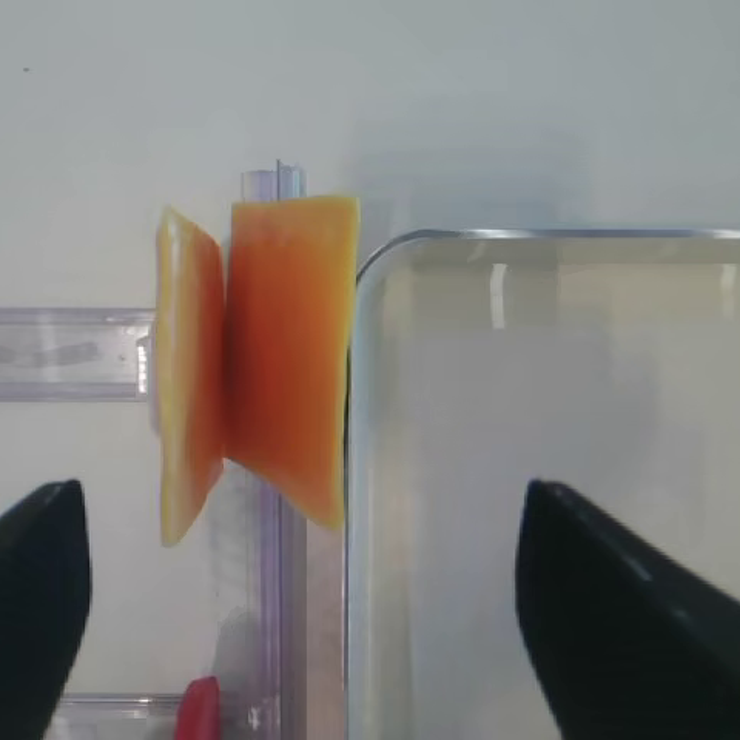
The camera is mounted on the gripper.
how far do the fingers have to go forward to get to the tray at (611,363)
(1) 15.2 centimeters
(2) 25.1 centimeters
(1)
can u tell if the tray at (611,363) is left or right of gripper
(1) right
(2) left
(1)
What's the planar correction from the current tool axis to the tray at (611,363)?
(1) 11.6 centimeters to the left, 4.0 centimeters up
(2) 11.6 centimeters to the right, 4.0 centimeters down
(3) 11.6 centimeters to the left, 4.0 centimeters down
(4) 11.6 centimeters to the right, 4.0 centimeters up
(2)
